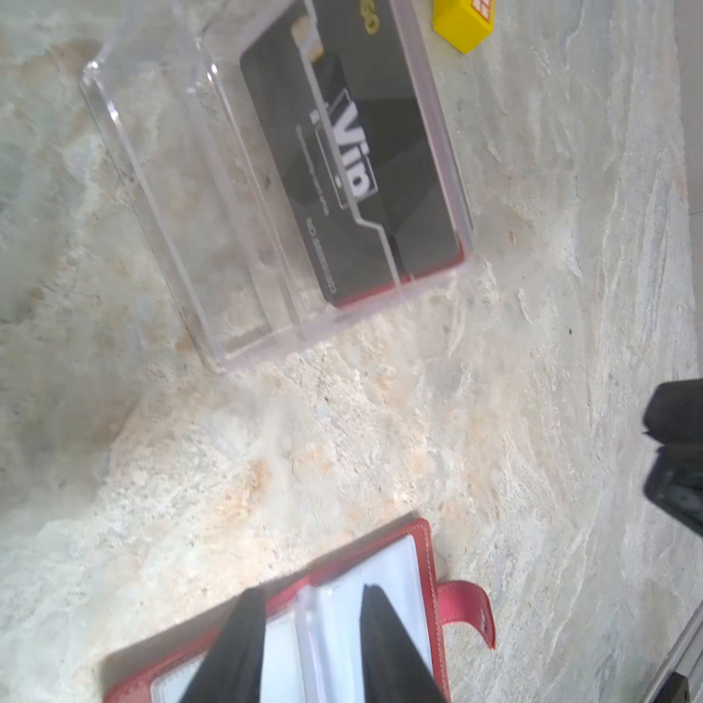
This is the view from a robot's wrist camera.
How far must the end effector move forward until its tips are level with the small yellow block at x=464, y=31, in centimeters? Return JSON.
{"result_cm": 22.0}
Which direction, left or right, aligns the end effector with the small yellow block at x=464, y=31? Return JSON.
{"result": "right"}
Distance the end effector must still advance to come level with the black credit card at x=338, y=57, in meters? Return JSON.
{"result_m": 0.093}
